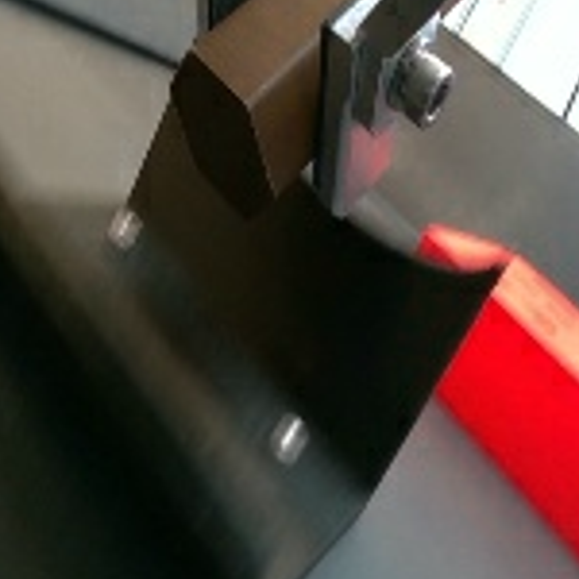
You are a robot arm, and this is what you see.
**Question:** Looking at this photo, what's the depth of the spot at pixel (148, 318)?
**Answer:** Around 17.9 cm

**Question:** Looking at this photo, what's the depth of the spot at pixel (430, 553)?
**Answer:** Around 20.3 cm

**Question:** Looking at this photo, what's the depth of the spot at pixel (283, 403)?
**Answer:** Around 19.5 cm

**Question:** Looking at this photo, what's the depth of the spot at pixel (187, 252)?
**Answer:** Around 21.4 cm

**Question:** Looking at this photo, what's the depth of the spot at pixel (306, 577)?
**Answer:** Around 15.8 cm

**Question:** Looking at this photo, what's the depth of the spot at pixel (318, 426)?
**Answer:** Around 19.4 cm

